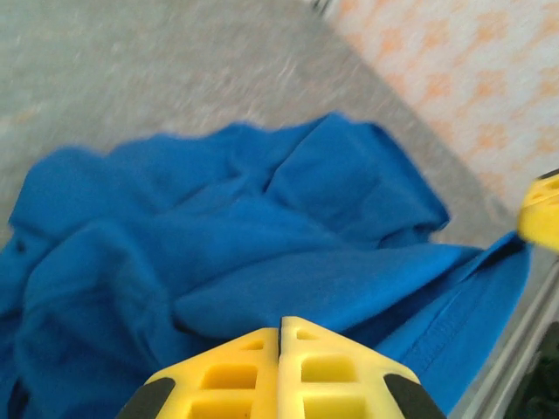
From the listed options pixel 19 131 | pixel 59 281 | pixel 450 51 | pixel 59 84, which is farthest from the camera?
pixel 450 51

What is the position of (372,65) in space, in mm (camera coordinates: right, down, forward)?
(218, -324, 767)

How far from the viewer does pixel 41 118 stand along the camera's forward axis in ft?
1.061

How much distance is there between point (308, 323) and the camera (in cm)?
9.0

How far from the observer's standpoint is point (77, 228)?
0.237 m

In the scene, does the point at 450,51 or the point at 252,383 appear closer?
the point at 252,383

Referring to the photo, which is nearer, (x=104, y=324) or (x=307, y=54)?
(x=104, y=324)

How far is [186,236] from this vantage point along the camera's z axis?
235 mm

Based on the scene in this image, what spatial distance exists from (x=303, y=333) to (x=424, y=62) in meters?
0.743

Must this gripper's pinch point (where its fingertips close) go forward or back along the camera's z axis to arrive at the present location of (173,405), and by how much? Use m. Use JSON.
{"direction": "back", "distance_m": 0.037}

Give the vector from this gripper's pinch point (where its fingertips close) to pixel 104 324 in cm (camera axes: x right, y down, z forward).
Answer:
(-10.9, 3.7, 12.0)

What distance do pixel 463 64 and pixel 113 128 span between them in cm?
61.8

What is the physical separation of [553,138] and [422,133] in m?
0.208

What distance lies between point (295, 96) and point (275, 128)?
0.095 metres

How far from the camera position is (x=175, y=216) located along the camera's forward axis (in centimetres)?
24.8

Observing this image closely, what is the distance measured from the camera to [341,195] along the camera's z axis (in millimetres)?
397

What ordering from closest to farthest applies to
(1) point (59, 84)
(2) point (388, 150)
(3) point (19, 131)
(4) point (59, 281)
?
1. (4) point (59, 281)
2. (3) point (19, 131)
3. (1) point (59, 84)
4. (2) point (388, 150)

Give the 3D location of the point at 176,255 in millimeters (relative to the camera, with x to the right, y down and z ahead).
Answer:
(-66, 30, 231)

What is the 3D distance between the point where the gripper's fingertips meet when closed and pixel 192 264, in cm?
14.6

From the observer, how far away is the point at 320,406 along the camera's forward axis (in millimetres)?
59

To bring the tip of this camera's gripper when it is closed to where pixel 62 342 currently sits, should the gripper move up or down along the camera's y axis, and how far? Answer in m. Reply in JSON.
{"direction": "down", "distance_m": 0.044}

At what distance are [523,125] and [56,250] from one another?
707 millimetres

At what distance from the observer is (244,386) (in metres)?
0.072

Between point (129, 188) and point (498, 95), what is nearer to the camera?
point (129, 188)

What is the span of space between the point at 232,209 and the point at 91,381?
0.468 ft

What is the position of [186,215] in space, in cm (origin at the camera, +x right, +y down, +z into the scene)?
(-6.6, 0.4, 25.6)

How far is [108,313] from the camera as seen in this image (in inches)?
8.56
